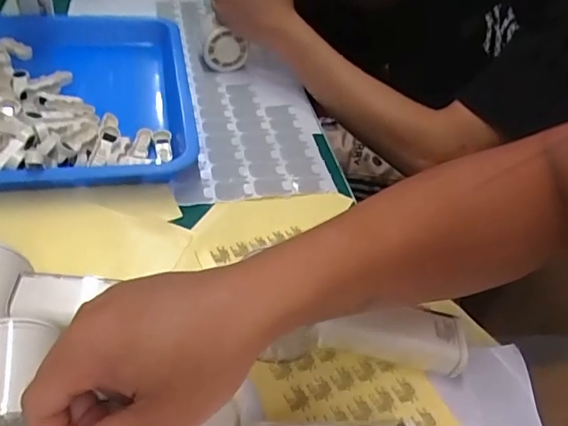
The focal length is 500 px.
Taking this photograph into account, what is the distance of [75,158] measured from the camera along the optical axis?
44.1 cm

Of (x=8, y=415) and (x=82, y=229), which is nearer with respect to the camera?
(x=8, y=415)

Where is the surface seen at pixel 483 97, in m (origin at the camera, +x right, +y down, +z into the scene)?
(0.205, -0.119, 0.527)

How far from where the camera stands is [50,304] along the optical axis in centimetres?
30.9

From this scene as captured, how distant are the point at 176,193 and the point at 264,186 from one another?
0.08 m

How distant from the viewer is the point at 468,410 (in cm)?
32.7

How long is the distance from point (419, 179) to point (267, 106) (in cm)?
29.6

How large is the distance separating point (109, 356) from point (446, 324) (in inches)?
8.68

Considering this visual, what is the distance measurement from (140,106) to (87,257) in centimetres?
42.8

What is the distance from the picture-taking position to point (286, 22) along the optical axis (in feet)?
1.83

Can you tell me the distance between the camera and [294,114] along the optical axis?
0.57 metres

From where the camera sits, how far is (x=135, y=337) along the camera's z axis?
0.723 feet

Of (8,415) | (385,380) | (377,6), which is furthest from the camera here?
(377,6)

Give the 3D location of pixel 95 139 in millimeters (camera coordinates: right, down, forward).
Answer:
(-173, -68, 449)

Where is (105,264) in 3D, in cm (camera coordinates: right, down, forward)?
(-14.6, 4.2, 40.1)

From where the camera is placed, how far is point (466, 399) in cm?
33.3

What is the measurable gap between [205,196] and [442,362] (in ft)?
0.79

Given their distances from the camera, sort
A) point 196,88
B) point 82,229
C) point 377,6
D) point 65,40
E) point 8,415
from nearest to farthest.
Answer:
point 8,415 < point 82,229 < point 196,88 < point 65,40 < point 377,6

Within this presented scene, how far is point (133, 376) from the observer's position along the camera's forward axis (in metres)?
0.22

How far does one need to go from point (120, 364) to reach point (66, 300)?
0.12m

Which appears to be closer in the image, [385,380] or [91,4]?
[385,380]

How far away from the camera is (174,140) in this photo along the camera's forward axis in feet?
1.61

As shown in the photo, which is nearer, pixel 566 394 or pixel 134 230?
pixel 134 230
